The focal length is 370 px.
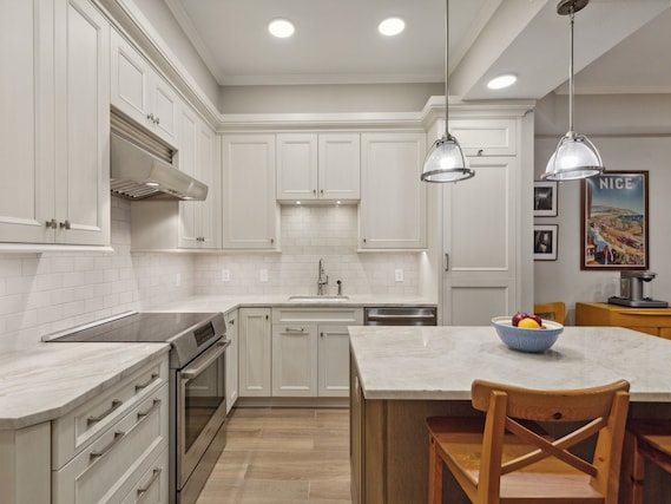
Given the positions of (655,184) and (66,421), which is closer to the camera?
(66,421)

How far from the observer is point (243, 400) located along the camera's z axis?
127 inches

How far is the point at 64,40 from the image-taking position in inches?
55.8

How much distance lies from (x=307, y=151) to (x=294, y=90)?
712 millimetres

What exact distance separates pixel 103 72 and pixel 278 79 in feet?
7.10

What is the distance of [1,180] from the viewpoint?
1120 mm

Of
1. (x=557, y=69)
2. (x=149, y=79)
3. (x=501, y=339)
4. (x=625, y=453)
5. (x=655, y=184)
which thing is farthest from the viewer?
(x=655, y=184)

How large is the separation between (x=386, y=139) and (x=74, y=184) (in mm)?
2598

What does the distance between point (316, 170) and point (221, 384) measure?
1.99 meters

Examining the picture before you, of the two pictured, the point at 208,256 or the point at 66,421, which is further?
the point at 208,256

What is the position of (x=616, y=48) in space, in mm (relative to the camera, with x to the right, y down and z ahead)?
(2253, -1633, 3082)

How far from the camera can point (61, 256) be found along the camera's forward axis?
1.84m

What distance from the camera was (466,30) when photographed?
293 centimetres

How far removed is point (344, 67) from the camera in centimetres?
345

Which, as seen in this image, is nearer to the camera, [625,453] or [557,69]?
[625,453]

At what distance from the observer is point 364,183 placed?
342 centimetres

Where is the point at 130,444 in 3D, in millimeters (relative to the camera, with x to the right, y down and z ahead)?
(-796, 745, 1398)

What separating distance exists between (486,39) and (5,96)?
2788 mm

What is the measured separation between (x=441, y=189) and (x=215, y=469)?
259cm

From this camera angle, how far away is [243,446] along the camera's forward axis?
2567mm

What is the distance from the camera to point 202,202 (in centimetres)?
306

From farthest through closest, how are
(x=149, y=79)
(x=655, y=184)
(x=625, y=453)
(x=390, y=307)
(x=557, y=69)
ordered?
1. (x=655, y=184)
2. (x=390, y=307)
3. (x=557, y=69)
4. (x=149, y=79)
5. (x=625, y=453)

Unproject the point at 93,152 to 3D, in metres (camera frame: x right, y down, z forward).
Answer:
(-1.07, -0.44, 1.59)
